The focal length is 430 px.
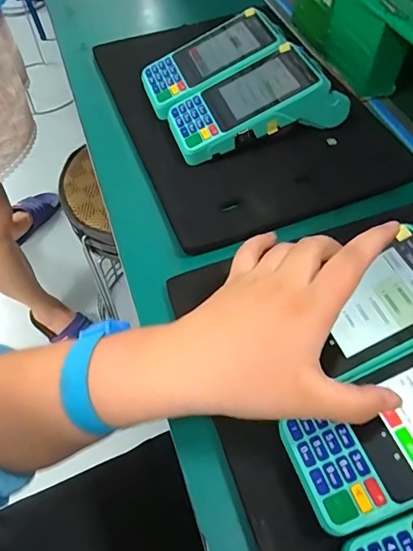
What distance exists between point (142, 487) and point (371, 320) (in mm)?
322

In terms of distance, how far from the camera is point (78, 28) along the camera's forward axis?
0.579 meters

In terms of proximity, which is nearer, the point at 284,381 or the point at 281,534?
the point at 284,381

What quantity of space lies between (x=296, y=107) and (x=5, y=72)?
486 millimetres

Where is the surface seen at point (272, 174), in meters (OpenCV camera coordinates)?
(0.064, -0.097, 0.413)

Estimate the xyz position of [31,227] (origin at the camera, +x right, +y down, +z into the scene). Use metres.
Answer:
(-0.569, -0.156, 1.398)

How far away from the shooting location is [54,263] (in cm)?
137.4

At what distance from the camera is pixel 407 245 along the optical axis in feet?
0.957

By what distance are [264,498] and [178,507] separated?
0.227m

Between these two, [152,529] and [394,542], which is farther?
[152,529]

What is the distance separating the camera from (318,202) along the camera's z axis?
408 millimetres

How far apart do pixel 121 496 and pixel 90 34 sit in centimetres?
58.5

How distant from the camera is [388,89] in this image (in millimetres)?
482

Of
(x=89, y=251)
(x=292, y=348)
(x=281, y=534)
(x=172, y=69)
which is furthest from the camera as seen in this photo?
(x=89, y=251)

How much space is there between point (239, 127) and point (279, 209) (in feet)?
0.283

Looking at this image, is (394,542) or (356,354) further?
(356,354)

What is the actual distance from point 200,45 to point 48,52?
6.558 ft

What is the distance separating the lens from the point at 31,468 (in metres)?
0.288

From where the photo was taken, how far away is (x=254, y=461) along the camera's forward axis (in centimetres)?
26.0

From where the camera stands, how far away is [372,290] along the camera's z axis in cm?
28.5

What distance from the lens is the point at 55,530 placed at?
1.389 feet

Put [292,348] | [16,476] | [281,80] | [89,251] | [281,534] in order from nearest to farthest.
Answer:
[292,348] → [281,534] → [16,476] → [281,80] → [89,251]

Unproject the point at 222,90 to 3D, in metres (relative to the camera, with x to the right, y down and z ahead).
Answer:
(0.016, -0.187, 0.434)
